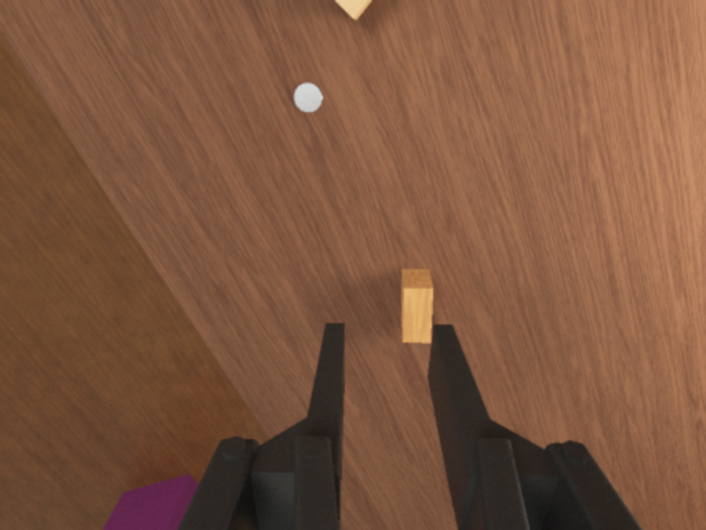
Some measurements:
Q1. How do point (149,452) and the coin at (308,97) compare, which is closer to the camera? Answer in a sentence.
A1. The coin at (308,97) is closer to the camera.

Q2. What's the camera's distance to the block at (417,305)? Tell me briefly.
A2. 476 mm from the camera.

Q3. How far back from the lens is point (621,188)? Answer in a sentence.
A3. I'd say 456 mm.

Q4. how far past point (360,206) is point (156,273), depth-wise
Tell me briefly.
A4. By about 999 mm.

Q5. Depth reading at point (138,504)? Tell me briefly.
A5. 1834 mm from the camera.

Q6. Report the depth value at point (280,198). Tell me briefly.
A6. Roughly 480 mm from the viewpoint.

